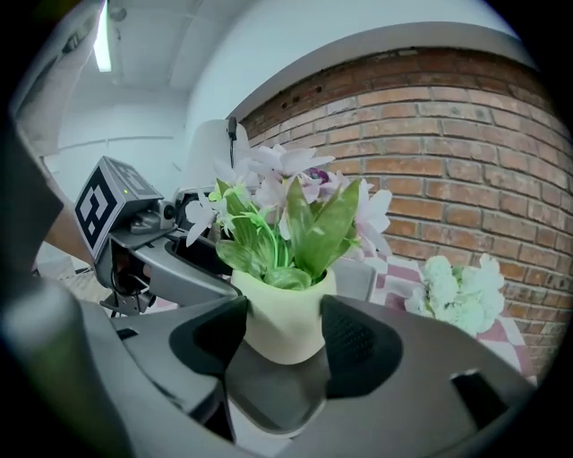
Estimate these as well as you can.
[INFO] camera-to-surface at (360, 305) distance (centimetres): 6.5
[INFO] distant one of the surface at (193, 138), the cream pot at pixel (285, 321): surface at (193, 138)
[INFO] measured depth of the surface at (340, 160) (centimetres): 40.9
[INFO] depth at the surface at (277, 314) (centimetres): 8.1
[INFO] farthest of the surface at (173, 217) and the surface at (334, 347): surface at (173, 217)
